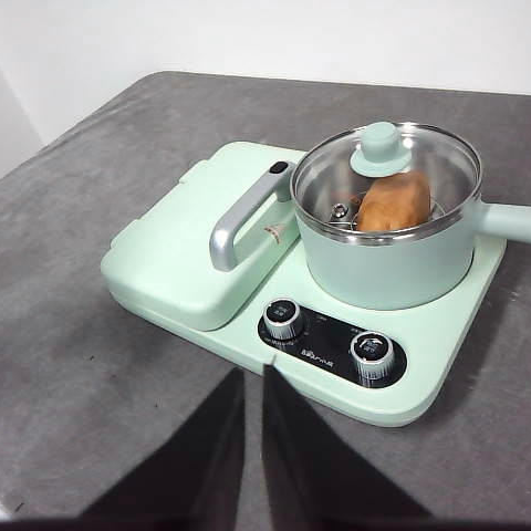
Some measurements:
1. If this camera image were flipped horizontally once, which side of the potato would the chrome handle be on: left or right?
right
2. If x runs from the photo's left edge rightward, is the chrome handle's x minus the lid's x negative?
yes
